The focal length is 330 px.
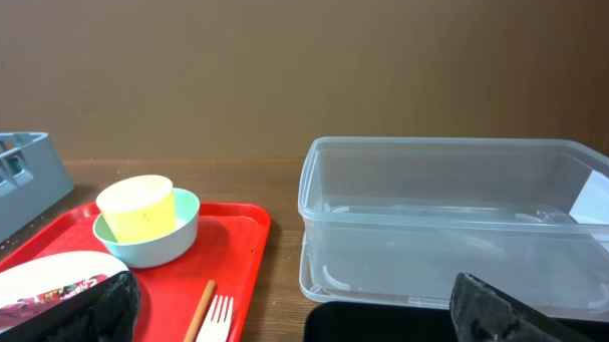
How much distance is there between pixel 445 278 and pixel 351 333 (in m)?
0.102

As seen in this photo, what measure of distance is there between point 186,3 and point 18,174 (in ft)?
1.174

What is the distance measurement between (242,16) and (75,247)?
1.358 ft

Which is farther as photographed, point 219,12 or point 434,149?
point 219,12

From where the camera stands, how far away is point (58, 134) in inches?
25.20

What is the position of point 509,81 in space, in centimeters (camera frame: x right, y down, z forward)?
(33.9, -14.8, 54.4)

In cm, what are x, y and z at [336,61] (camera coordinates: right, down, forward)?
(5.4, -18.4, 54.7)

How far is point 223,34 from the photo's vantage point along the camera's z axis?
1.758 ft

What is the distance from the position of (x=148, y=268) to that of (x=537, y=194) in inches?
19.19

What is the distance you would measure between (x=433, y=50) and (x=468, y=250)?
1.214 feet

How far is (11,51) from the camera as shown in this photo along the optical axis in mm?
566

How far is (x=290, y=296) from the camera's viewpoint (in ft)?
1.081

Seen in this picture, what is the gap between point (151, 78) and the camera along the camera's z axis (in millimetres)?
577

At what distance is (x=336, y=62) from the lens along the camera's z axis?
21.55 inches

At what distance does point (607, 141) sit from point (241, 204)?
0.639m

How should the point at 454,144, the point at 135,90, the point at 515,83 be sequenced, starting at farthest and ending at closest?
the point at 135,90, the point at 515,83, the point at 454,144

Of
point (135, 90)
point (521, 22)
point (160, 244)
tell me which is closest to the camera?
point (160, 244)

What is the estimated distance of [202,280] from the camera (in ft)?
1.140

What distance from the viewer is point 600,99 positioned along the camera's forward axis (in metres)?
0.548

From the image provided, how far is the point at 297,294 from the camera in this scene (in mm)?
331

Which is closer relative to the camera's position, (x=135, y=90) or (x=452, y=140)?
(x=452, y=140)

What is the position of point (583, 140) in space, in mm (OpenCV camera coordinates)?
(492, -53, 584)

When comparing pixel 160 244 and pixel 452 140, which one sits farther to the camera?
pixel 452 140
